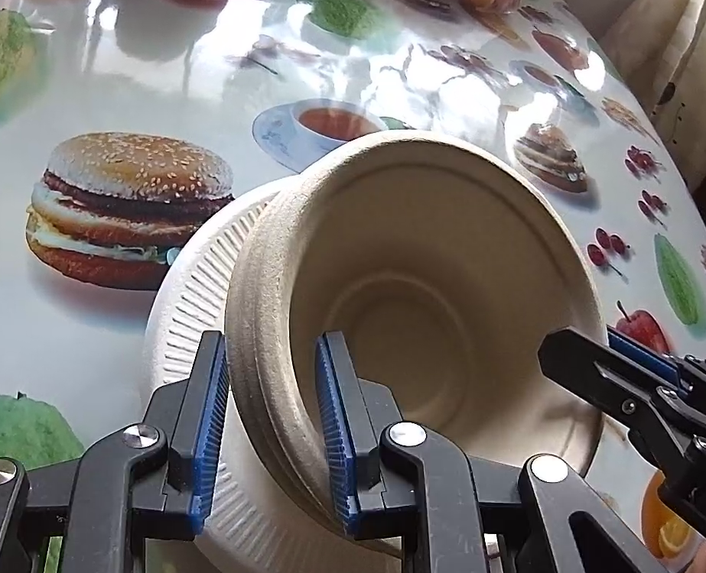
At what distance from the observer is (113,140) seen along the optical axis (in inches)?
7.69

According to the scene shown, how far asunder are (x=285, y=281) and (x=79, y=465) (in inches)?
2.43

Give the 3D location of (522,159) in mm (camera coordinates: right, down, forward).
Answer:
(129, -89, 326)

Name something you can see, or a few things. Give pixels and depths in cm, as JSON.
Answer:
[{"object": "plate", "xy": [187, 325], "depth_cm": 14.7}, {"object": "table", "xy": [118, 58], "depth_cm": 21.7}]

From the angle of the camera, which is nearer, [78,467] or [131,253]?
[78,467]

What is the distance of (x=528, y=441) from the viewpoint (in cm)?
15.2

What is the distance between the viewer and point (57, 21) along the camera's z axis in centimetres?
20.9

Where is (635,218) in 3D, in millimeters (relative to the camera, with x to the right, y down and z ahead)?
(262, -51, 373)

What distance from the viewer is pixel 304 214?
0.391 ft

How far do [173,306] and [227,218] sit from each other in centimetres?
3.9

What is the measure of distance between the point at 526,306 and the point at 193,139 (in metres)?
0.172

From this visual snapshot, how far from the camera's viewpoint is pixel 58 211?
17.0 cm

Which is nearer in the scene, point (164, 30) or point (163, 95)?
point (163, 95)

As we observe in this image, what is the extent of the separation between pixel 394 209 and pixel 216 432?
102 mm

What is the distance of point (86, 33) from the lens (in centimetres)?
21.4

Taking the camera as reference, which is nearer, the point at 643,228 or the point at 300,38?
the point at 300,38

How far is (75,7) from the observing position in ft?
0.722

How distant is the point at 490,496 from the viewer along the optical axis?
0.074m
